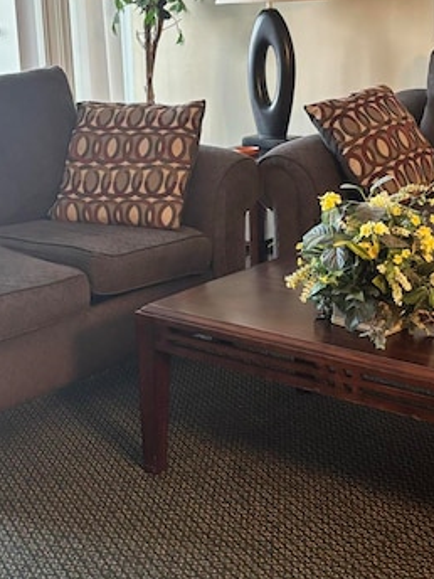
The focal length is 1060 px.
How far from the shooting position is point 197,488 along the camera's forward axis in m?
2.73

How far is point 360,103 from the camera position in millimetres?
3792

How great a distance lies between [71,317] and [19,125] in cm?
94

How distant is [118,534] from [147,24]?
9.81 feet

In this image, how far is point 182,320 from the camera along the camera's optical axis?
2.66m

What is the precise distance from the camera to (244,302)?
2.77 metres

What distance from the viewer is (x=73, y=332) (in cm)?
321

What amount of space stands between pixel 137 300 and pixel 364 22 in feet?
6.26

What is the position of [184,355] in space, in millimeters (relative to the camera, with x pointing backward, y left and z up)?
(-2692, 83, -169)

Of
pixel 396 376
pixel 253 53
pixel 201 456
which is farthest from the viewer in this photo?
pixel 253 53

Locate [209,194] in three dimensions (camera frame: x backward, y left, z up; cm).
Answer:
(-365, 3, 32)

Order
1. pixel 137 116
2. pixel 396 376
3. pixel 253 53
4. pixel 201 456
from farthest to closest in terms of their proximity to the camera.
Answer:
pixel 253 53
pixel 137 116
pixel 201 456
pixel 396 376

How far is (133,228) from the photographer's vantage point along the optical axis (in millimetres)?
3607

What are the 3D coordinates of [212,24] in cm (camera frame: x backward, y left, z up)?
(-519, 2, 129)

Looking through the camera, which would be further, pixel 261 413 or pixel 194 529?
pixel 261 413

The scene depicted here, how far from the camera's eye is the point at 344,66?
474 cm

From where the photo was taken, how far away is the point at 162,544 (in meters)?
2.47

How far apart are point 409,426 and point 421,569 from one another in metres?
0.77

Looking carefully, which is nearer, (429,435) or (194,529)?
(194,529)

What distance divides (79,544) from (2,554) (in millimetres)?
178

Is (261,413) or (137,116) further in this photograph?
(137,116)

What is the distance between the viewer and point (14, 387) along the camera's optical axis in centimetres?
305

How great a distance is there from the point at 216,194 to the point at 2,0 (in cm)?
241
